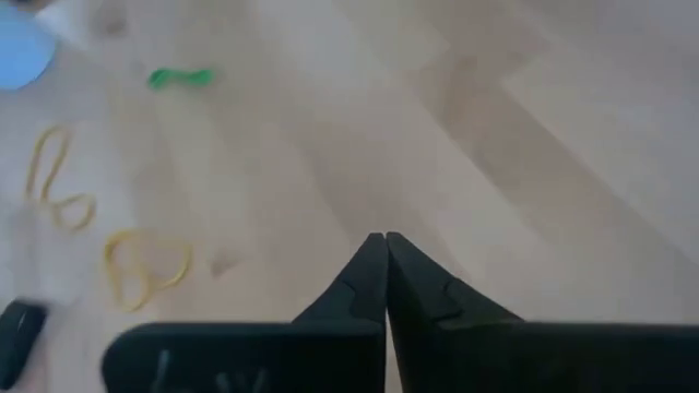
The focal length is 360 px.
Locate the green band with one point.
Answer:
(179, 75)

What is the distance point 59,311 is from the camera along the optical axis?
0.887 ft

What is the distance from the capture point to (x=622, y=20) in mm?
231

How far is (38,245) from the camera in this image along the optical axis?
30.5 centimetres

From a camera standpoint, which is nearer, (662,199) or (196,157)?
(662,199)

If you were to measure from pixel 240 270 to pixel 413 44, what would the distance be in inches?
8.28

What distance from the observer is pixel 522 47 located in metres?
0.244

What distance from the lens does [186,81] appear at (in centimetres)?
33.3

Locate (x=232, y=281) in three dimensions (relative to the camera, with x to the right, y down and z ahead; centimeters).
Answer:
(-7.8, 5.8, 23.8)

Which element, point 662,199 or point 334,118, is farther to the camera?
point 334,118

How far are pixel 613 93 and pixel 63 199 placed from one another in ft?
1.436

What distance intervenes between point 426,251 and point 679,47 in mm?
197

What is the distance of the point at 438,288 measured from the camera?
0.230 feet

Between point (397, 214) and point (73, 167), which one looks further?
point (73, 167)

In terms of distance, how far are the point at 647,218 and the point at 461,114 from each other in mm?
118

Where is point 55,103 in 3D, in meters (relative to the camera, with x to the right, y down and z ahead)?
(-0.319, -0.101, 0.382)

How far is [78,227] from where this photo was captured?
0.982 feet

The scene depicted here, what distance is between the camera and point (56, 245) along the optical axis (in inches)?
11.76
